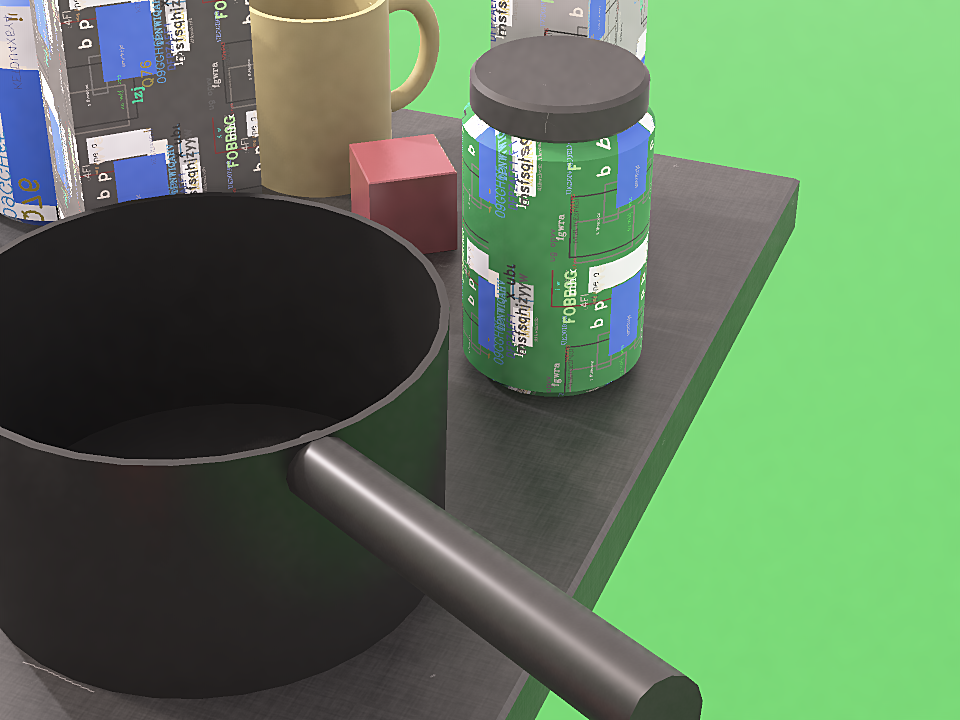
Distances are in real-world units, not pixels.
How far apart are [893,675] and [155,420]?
1204 millimetres

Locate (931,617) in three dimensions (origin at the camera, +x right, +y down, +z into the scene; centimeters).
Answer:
(45.0, 25.7, 183.2)

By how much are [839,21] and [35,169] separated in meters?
2.457

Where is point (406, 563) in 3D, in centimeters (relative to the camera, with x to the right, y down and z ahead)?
(-2.0, 5.5, 49.4)

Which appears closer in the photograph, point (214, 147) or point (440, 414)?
point (440, 414)

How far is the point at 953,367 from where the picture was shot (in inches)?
87.07

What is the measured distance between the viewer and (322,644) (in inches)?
23.40

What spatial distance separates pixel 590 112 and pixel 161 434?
0.672ft

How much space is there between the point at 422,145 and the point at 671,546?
115.2 cm

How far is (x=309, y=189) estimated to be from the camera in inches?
34.39

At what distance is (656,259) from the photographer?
0.828 metres

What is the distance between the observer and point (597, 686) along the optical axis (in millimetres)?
426

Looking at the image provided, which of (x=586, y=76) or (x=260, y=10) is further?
(x=260, y=10)

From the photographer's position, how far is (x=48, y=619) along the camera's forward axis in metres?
0.587

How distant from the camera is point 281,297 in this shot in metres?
0.695

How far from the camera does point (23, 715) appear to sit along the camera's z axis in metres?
0.584

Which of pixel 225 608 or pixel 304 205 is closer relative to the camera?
pixel 225 608
